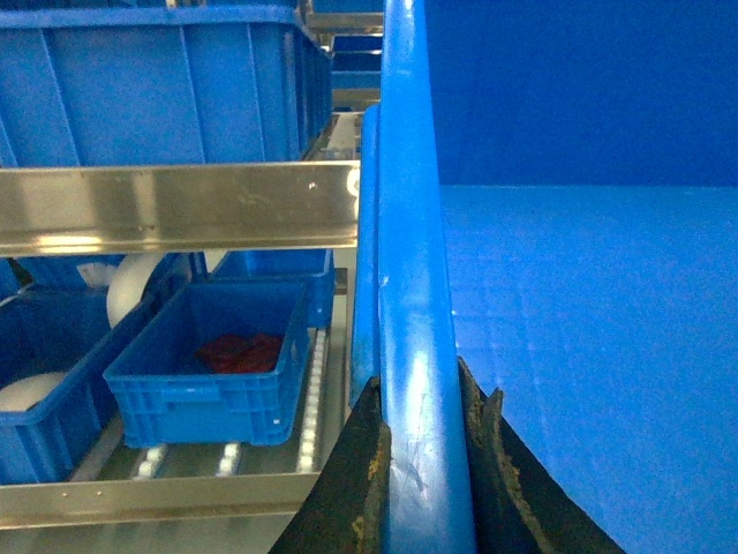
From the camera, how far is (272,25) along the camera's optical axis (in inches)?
17.68

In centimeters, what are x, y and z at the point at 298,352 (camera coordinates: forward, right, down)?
(101.3, -17.9, 14.3)

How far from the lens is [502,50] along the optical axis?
0.733ft

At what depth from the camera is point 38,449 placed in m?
0.771

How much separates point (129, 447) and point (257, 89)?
0.752 metres

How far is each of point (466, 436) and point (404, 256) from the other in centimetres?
4.0

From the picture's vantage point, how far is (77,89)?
0.460m

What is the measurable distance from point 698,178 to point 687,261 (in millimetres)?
68

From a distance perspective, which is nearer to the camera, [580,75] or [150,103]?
[580,75]

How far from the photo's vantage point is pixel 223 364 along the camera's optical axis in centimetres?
108.9

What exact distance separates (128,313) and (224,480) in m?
0.488

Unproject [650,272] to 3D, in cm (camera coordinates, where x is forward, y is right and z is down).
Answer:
(28.8, 16.7, -0.8)

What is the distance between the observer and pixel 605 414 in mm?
240

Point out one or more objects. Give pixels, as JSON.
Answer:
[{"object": "smaller blue box", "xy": [213, 369]}]

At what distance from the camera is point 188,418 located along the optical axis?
0.866m

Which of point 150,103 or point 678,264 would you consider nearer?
point 678,264

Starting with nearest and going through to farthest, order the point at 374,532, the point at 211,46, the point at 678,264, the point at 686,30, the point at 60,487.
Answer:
the point at 374,532 → the point at 686,30 → the point at 678,264 → the point at 211,46 → the point at 60,487

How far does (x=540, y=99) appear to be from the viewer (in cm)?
25.4
